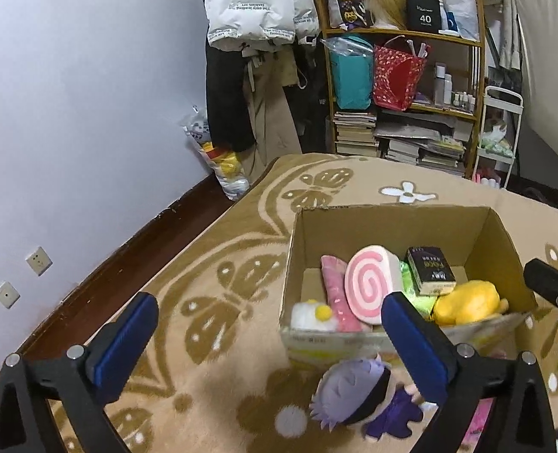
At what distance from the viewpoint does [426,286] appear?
25.0 centimetres

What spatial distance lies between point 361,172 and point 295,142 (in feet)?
2.259

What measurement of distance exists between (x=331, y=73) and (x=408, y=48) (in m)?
0.356

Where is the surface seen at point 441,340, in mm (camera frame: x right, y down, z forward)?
(54, 38, 70)

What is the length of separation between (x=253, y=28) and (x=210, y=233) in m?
0.660

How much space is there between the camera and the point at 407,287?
277mm

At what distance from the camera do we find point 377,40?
2.764ft

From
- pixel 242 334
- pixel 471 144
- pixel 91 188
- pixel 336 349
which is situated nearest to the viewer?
pixel 336 349

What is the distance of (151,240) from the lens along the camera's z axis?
1.134 m

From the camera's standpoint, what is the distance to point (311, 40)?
85.0 cm

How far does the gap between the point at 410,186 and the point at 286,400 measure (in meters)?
0.442

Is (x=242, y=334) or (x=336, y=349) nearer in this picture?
(x=336, y=349)

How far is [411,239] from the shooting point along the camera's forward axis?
0.293 meters

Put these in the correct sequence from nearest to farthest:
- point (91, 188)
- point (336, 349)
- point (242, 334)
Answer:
1. point (336, 349)
2. point (242, 334)
3. point (91, 188)

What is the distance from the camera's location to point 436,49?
851mm

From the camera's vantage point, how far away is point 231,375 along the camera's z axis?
25.8cm

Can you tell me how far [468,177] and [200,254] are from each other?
3.884ft

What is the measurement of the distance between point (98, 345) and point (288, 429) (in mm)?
226

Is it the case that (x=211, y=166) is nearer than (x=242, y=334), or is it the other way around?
(x=242, y=334)

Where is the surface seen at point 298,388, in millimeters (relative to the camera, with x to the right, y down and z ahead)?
(22, 170, 242)

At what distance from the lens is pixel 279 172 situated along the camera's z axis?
0.629 meters

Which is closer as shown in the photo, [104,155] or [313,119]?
[104,155]

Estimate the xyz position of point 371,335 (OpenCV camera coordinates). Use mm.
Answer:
(67, 79, 172)
